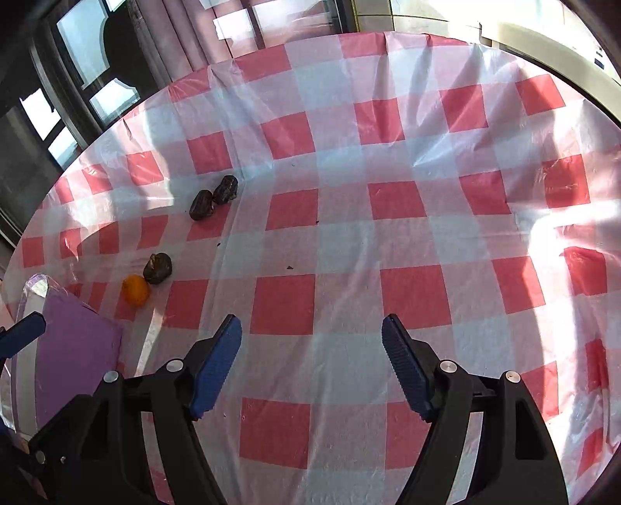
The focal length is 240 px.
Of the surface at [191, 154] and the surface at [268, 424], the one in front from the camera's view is the surface at [268, 424].
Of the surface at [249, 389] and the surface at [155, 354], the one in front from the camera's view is the surface at [249, 389].
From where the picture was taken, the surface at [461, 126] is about 20.4 centimetres away.
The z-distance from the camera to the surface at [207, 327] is 20.5 centimetres.
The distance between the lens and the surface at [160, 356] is 19.6 centimetres.
